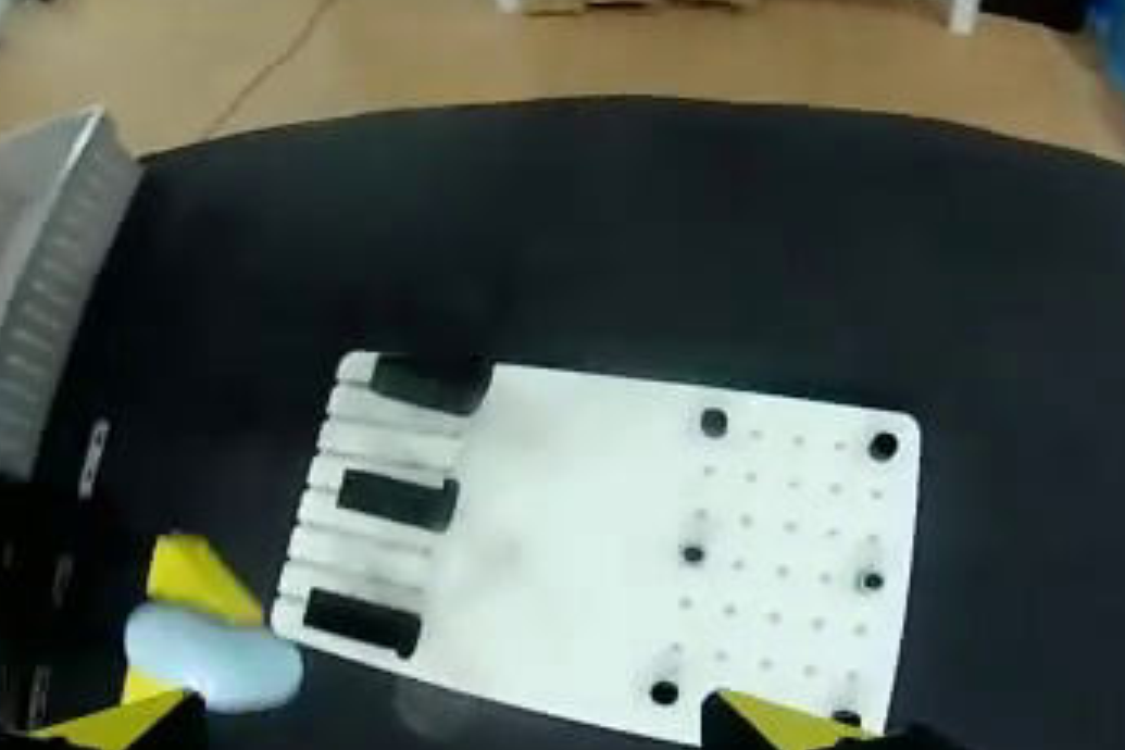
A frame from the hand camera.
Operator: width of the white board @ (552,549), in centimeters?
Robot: 15.8 centimeters
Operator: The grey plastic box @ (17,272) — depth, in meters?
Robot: 0.410 meters
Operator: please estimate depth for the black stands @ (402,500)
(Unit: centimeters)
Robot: 31.5 centimeters
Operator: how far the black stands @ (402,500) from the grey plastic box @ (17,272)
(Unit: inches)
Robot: 13.9 inches
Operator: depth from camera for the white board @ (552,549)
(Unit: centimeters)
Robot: 30.8 centimeters
